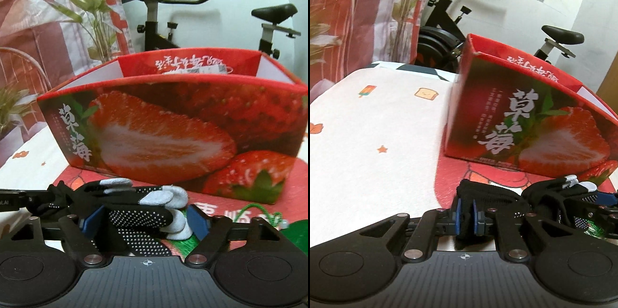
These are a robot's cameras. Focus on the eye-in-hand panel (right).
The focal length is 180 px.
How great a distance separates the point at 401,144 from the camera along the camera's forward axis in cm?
20.6

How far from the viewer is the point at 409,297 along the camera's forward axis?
0.117ft

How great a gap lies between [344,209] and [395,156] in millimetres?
83

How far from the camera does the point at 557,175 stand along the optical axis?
234mm

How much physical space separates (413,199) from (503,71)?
142 mm

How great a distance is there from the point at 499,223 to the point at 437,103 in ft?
0.843

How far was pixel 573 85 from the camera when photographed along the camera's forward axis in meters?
0.342

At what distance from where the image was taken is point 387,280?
41 mm

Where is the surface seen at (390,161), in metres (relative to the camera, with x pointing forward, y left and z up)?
(0.184, 0.081, -0.008)

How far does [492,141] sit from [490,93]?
0.058 m

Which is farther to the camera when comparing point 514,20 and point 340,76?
point 514,20

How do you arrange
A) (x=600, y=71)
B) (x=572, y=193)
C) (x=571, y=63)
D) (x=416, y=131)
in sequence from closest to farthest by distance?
(x=572, y=193)
(x=416, y=131)
(x=600, y=71)
(x=571, y=63)

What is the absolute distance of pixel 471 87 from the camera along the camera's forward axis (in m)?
0.152

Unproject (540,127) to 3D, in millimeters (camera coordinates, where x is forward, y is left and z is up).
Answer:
(178, -82, 29)

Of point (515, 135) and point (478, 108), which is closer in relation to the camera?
point (478, 108)

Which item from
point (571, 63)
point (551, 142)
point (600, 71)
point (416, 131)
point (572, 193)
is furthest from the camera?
point (571, 63)

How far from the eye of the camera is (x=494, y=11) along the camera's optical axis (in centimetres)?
82.2

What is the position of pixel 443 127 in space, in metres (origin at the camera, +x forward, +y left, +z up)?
(0.252, 0.029, 0.038)

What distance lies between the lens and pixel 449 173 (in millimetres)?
196

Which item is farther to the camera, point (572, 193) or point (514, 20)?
point (514, 20)

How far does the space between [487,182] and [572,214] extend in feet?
0.333

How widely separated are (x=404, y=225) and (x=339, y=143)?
162 millimetres

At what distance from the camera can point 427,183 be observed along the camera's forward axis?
0.582 feet
